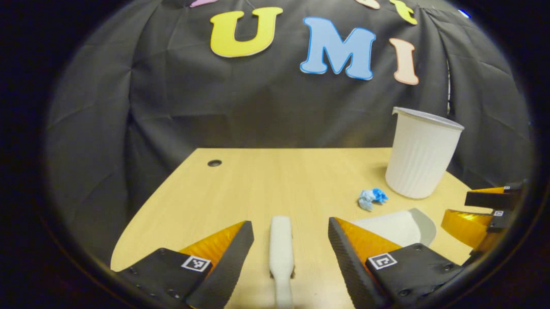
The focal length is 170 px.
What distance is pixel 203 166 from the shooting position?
61.5 centimetres

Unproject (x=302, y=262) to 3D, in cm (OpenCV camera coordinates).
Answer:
(4.7, 24.1, 25.1)

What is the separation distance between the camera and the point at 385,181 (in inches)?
18.68

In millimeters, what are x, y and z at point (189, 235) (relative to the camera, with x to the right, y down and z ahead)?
(-203, 215, 300)

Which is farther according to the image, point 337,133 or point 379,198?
point 337,133

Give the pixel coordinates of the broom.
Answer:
(281,247)

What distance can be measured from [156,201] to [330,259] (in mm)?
512

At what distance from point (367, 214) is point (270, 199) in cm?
26.9

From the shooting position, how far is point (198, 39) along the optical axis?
52.0cm

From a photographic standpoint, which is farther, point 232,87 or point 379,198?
point 232,87

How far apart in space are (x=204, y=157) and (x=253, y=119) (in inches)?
11.76

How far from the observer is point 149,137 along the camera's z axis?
2.333 ft

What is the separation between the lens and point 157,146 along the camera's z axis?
2.418 feet

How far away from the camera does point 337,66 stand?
574mm

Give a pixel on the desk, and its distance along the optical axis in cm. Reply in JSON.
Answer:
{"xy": [248, 185], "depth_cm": 50.1}

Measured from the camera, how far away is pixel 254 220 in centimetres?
36.6

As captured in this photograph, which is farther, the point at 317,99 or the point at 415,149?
the point at 317,99

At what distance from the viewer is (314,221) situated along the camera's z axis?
0.358 meters

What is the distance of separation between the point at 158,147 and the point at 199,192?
0.524 meters
